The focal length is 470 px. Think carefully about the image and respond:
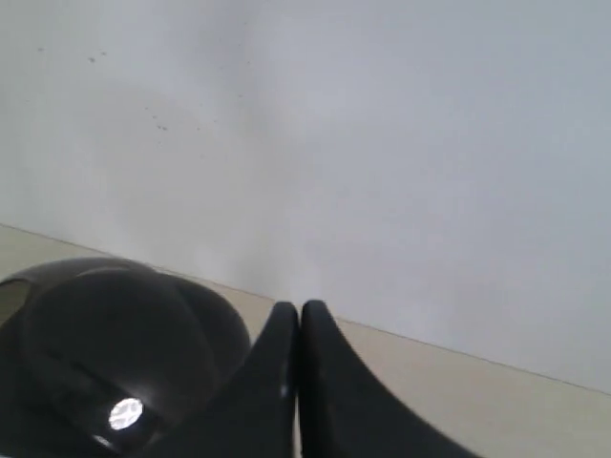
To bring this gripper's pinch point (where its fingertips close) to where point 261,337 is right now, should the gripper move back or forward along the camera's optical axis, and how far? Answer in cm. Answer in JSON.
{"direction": "back", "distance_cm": 2.4}

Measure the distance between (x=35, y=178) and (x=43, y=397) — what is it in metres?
0.751

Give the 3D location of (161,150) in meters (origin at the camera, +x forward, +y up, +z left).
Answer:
(0.774, 0.095, 0.233)

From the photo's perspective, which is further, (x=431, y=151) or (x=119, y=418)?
(x=431, y=151)

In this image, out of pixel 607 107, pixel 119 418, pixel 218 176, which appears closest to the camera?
pixel 119 418

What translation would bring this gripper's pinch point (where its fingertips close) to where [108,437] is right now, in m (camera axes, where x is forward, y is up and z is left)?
(0.180, -0.113, 0.123)

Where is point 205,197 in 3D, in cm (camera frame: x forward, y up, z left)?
(79.8, 1.8, 16.7)

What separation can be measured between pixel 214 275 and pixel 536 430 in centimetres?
58.5

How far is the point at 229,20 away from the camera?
23.67 inches

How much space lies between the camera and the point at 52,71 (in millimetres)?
762

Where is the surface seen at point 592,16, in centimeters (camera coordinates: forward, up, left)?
(45.7, 18.5, -27.8)

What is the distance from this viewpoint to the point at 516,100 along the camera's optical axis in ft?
1.733

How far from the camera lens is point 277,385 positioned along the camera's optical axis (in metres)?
0.078

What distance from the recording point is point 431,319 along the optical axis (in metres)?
0.768

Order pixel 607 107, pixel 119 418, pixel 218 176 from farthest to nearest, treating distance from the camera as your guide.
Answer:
pixel 218 176, pixel 607 107, pixel 119 418

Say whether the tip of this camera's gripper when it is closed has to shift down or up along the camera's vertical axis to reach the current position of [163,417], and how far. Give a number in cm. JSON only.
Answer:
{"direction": "down", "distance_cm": 10.9}

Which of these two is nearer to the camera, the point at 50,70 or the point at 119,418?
the point at 119,418

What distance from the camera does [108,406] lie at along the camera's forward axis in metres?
0.308

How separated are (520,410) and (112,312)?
62.1cm

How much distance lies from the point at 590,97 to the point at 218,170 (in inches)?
20.07

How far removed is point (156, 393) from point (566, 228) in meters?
0.517

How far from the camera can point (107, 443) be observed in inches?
11.78

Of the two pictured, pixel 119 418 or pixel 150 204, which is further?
pixel 150 204

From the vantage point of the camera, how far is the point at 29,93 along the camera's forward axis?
31.95 inches

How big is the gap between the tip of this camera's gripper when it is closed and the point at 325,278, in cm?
68.9

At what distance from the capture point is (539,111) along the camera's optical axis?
0.526 metres

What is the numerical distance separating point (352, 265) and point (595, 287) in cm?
33.4
